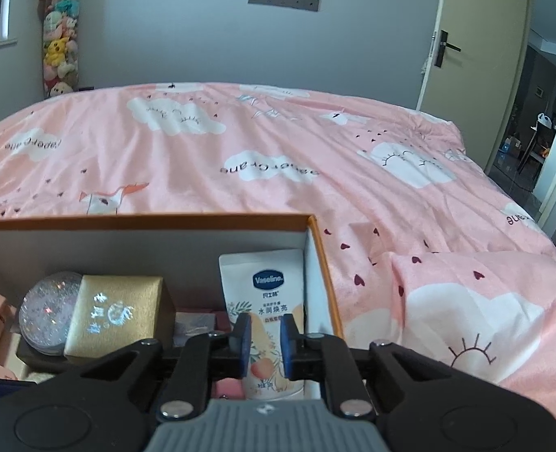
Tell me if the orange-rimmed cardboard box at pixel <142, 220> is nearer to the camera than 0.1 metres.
no

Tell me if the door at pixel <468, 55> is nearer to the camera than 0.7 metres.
no

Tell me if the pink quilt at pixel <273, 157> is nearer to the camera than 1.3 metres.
yes

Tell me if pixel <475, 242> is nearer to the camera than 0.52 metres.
yes

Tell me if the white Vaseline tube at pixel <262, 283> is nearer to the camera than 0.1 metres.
no

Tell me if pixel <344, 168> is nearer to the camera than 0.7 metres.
yes

